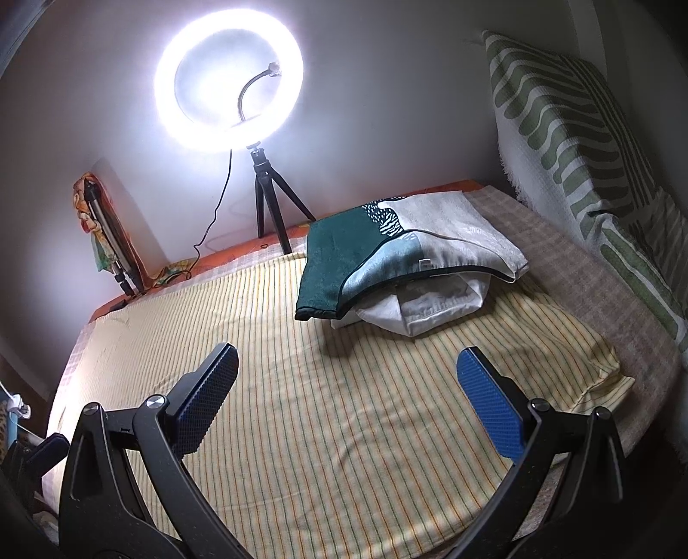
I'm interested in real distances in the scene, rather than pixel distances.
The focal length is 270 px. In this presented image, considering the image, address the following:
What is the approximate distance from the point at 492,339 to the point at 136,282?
70.0cm

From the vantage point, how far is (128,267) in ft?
1.533

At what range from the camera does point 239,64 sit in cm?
32.2

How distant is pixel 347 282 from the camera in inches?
11.84

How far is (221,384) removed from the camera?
0.092 metres

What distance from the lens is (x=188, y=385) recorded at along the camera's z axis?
0.247ft

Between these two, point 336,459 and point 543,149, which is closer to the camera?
point 336,459

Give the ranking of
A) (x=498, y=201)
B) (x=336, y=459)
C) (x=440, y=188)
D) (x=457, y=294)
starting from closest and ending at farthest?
(x=336, y=459), (x=457, y=294), (x=498, y=201), (x=440, y=188)

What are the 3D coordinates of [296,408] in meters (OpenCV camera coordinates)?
(-0.050, 0.142, 0.249)

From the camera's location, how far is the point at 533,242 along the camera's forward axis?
356 mm

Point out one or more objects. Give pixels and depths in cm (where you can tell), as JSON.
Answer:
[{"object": "striped sheet", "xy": [344, 409], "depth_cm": 23.9}, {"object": "tripod", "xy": [275, 215], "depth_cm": 45.6}, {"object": "green-striped cushion", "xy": [572, 129]}]

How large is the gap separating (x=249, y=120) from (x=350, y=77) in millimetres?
205

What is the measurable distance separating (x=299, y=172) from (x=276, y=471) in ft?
1.630

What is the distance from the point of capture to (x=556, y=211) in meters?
0.392

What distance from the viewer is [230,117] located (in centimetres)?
37.2

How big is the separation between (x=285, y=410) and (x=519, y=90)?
686 mm

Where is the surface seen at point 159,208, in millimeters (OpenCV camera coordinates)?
(-404, -140, 463)

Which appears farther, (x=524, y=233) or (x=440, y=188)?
(x=440, y=188)
